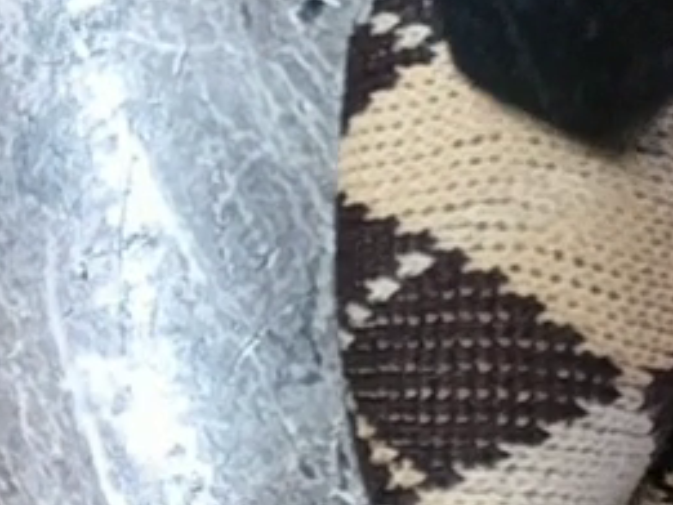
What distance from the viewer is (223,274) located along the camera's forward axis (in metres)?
0.10

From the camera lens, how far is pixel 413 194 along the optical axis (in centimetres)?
7.2

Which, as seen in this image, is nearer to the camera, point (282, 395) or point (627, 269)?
point (627, 269)

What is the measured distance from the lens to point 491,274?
0.07 m

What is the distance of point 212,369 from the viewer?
10.2 cm

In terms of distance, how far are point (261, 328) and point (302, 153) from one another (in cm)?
2.1

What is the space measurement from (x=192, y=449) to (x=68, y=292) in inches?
0.94

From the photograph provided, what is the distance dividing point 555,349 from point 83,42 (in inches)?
2.70

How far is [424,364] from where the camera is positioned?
0.07m

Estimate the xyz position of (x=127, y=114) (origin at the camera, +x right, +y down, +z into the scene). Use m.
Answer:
(-0.025, -0.016, 0.103)

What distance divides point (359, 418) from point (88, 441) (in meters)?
0.05

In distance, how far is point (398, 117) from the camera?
0.238ft

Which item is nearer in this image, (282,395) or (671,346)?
(671,346)

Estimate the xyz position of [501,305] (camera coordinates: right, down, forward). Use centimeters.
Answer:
(1.3, 0.4, 6.8)

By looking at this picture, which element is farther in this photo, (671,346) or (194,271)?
(194,271)

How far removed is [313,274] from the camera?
0.10 meters

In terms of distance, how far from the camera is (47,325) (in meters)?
0.10

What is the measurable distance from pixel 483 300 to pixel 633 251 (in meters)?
0.01

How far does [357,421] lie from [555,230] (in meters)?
0.02

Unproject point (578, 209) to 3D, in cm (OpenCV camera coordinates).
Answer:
(1.9, -0.3, 6.8)

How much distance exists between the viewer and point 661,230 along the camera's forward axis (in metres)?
0.07
